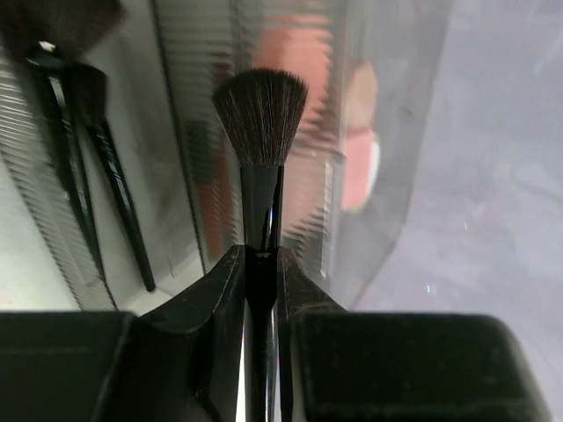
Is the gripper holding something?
Yes, the gripper is holding a brush.
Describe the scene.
A black gripper holds a black brush with dark, flared bristles above a clear, ribbed organizer. More dark brushes lie in a compartment on the left, and pinkish items sit in another compartment. A pale, plain surface is on the right.
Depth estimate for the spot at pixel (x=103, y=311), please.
Around 35 mm
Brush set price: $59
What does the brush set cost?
$59
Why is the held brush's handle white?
It isn't white; it's black.
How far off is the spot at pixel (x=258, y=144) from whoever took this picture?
Around 130 mm
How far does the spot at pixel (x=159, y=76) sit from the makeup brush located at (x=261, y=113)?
Around 153 mm
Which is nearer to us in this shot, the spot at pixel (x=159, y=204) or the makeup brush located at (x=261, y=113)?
The makeup brush located at (x=261, y=113)
